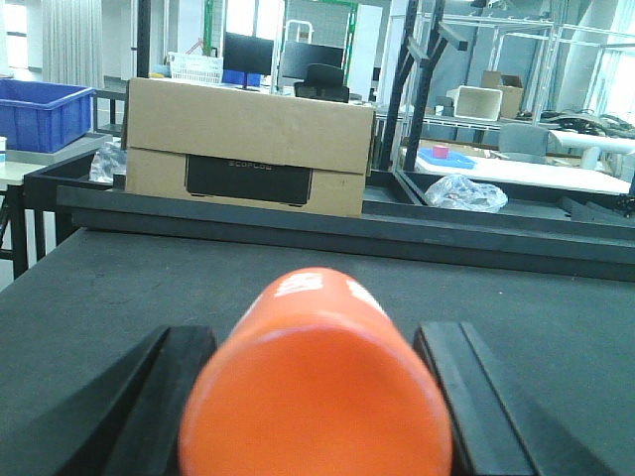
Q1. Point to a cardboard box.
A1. x=248, y=143

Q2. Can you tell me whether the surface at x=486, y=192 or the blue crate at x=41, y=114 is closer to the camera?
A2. the blue crate at x=41, y=114

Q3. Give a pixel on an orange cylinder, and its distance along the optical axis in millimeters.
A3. x=317, y=387, 83 millimetres

